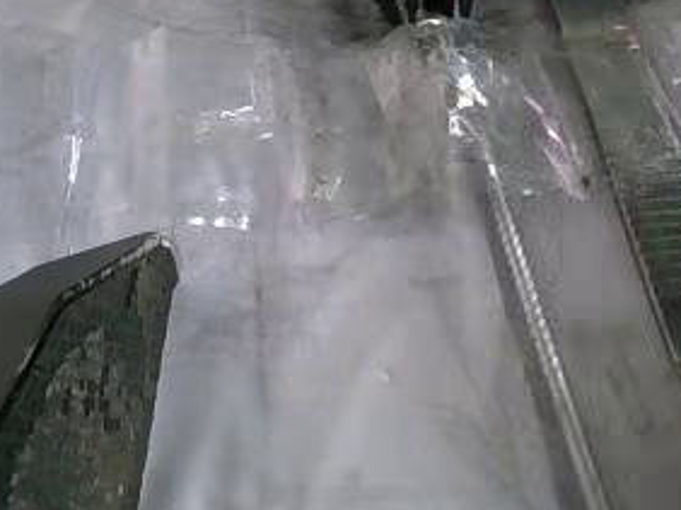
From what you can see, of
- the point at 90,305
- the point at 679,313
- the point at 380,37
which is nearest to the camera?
the point at 90,305

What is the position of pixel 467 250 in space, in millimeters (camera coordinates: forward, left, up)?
(112, -15, 1)

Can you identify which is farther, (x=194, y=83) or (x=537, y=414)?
(x=194, y=83)

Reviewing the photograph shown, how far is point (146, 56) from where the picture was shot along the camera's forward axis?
13.3 cm

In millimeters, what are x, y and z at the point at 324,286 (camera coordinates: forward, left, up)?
(109, 2, -3)

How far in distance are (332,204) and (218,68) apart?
1.15 inches

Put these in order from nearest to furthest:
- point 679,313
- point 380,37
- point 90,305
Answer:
1. point 90,305
2. point 679,313
3. point 380,37

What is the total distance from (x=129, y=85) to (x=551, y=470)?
0.07 m

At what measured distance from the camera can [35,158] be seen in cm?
12.2

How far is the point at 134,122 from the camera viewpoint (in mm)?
126

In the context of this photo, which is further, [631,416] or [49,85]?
[49,85]

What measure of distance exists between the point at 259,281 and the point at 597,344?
38 millimetres

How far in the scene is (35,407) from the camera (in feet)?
0.23

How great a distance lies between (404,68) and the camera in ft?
0.41

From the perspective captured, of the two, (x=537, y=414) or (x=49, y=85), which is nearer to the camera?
(x=537, y=414)

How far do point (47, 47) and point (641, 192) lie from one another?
0.08m

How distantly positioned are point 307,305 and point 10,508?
0.05m

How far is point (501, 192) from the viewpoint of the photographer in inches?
4.59

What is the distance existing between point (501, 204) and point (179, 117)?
0.04 meters

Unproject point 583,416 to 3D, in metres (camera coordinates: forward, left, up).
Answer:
(0.098, -0.025, -0.016)

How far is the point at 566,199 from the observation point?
116 mm

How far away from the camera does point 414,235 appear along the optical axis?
0.11 meters

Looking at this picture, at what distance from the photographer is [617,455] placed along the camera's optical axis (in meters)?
0.10
